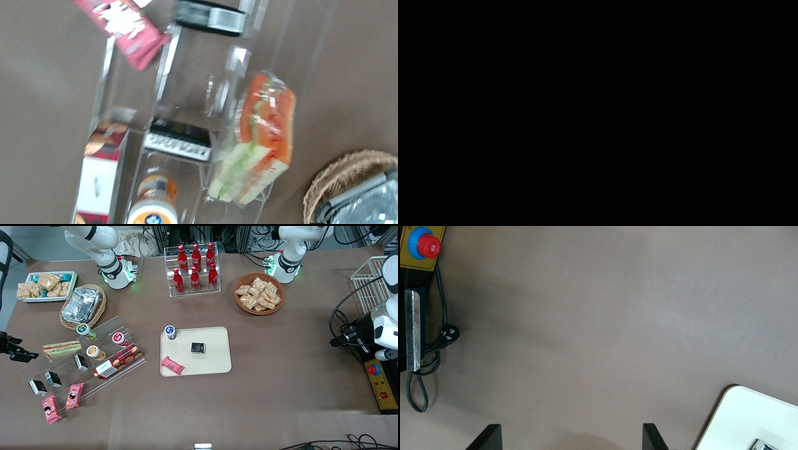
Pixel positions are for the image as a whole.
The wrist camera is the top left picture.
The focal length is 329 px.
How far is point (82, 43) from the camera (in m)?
0.460
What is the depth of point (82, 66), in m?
0.467
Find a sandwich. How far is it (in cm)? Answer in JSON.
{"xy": [258, 136], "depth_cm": 26.5}
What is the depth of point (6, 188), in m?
0.502
